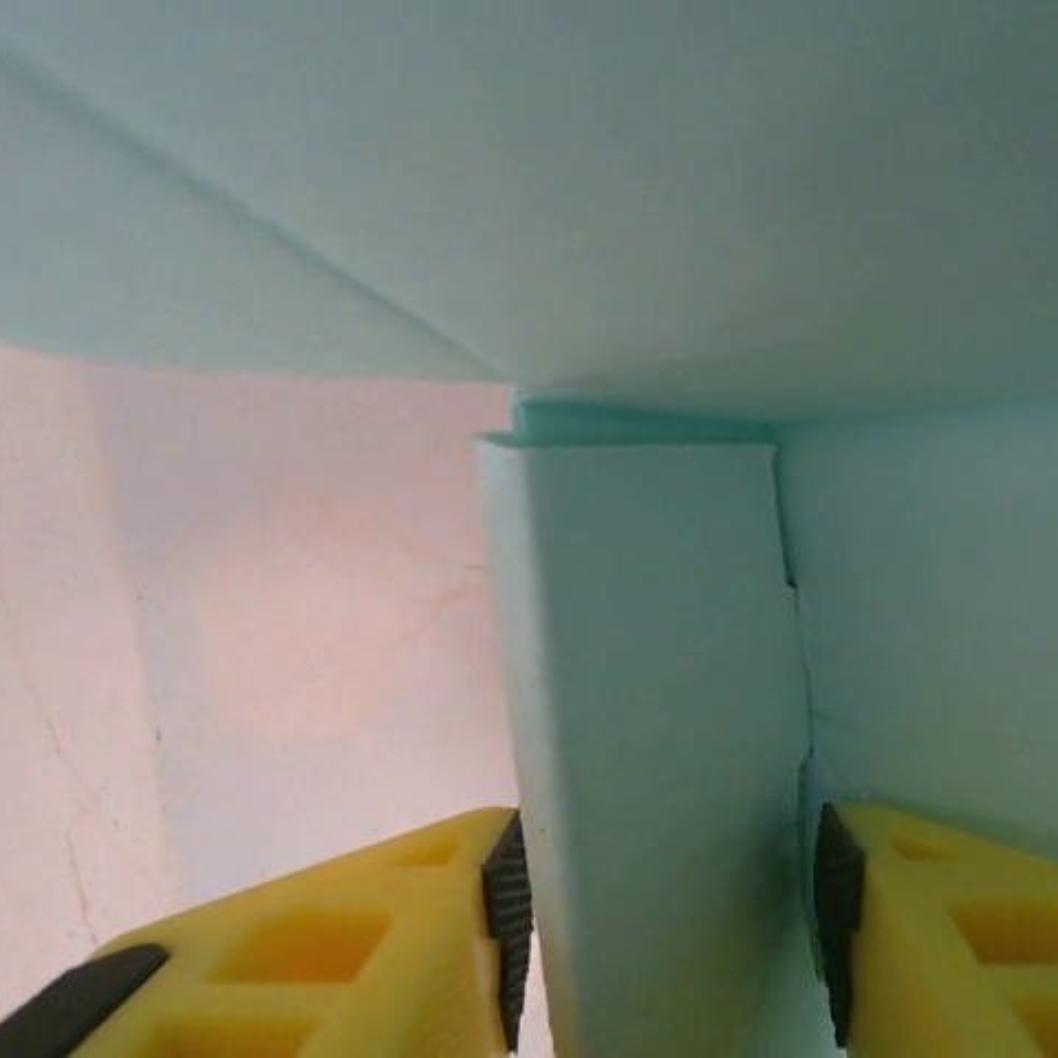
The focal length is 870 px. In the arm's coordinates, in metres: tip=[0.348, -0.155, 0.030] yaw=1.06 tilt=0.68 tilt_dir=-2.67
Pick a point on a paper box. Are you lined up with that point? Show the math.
Paper box: pixel (642, 706)
Going straight down, the gripper lands at: (674, 850)
Error right in the image ≈ 0.005 m (measured parallel to the ground, though from here the point appears left of the landing spot)
Error up in the image ≈ 0.020 m
Image right, in the arm's axes = (cos(yaw), sin(yaw)) = (cos(1.06), sin(1.06)) = (0.489, 0.872)
Image up, in the arm's axes = (-sin(yaw), cos(yaw)) = (-0.872, 0.489)
Move = error right × image right + error up × image up = 0.005 × (0.489, 0.872) + 0.020 × (-0.872, 0.489) = (-0.015, 0.014) m
Goal = tip + move = (0.348, -0.155) + (-0.015, 0.014) = (0.333, -0.141) m
Distance to move = √((-0.015)² + 0.014²) = 0.021 m
Lined up (within 0.02 m)? 0.021 ≥ 0.02, so no
